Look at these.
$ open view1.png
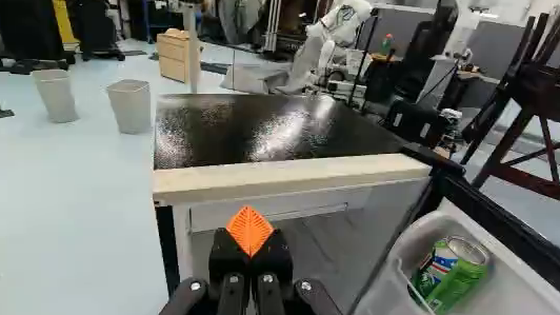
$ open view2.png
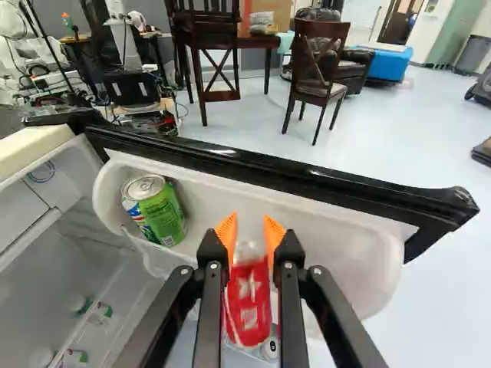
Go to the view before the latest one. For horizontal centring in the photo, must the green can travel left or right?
Left

